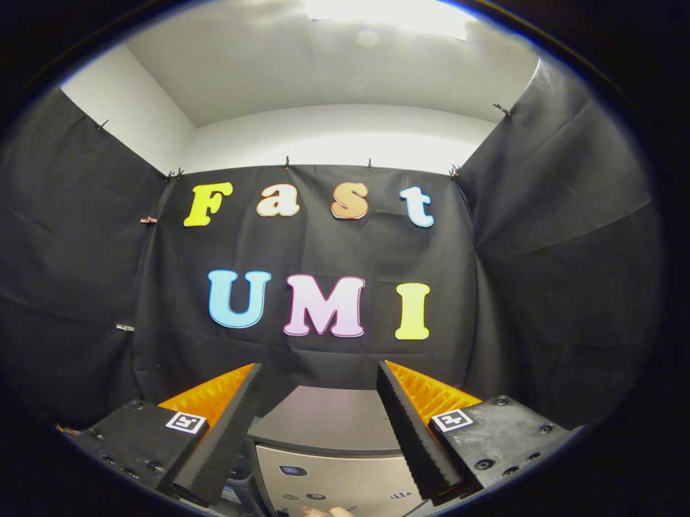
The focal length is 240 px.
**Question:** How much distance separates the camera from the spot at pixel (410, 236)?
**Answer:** about 114.8 centimetres

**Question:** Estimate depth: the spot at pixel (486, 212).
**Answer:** about 101.9 centimetres

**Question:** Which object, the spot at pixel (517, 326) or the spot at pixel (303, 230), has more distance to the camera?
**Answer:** the spot at pixel (303, 230)

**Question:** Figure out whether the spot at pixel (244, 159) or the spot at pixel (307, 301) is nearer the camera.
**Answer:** the spot at pixel (307, 301)

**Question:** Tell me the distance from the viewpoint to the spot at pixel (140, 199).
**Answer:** about 100.6 centimetres

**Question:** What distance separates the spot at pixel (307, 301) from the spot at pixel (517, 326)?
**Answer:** about 90.9 centimetres

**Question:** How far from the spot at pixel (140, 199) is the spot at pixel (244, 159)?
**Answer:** about 109.9 centimetres

